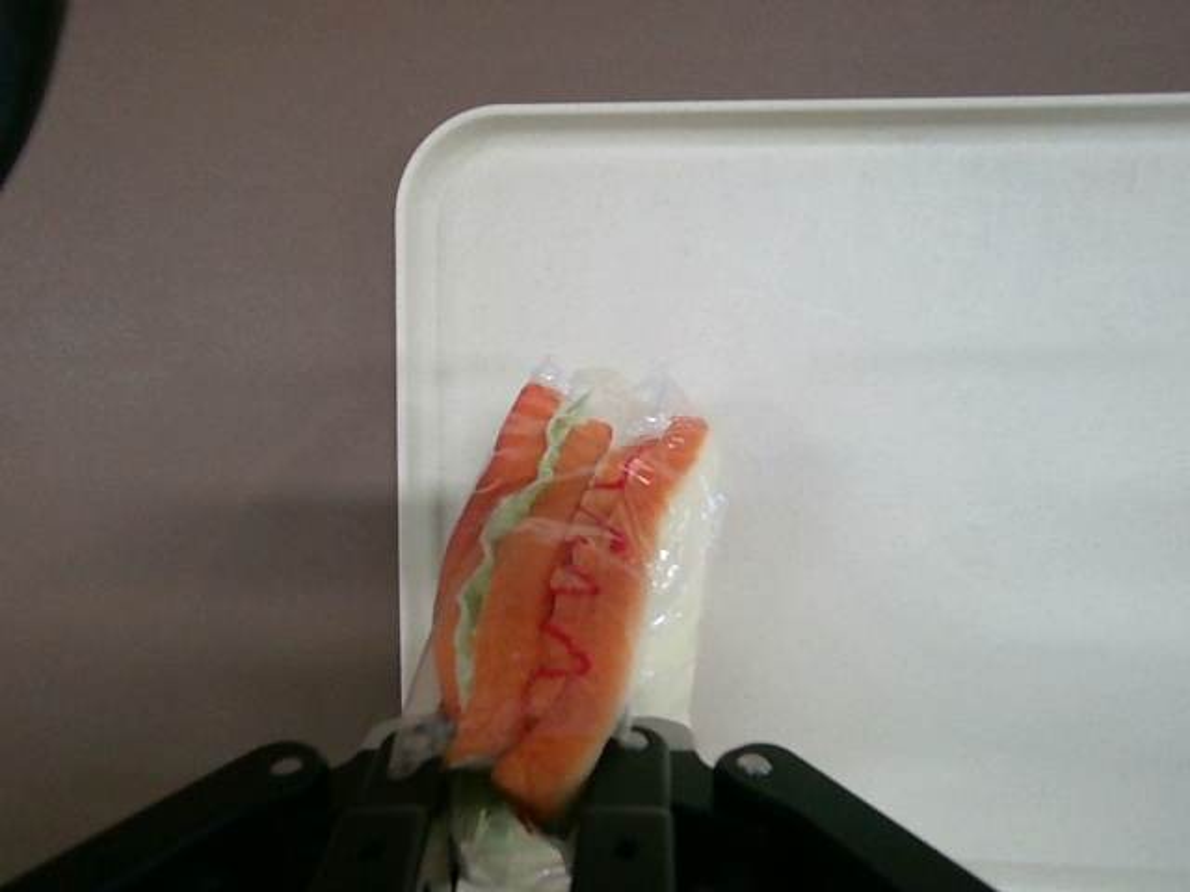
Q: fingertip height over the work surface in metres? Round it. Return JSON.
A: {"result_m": 0.08}
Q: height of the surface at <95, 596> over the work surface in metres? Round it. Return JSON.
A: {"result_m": 0.00}
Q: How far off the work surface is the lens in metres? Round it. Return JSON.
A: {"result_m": 0.24}
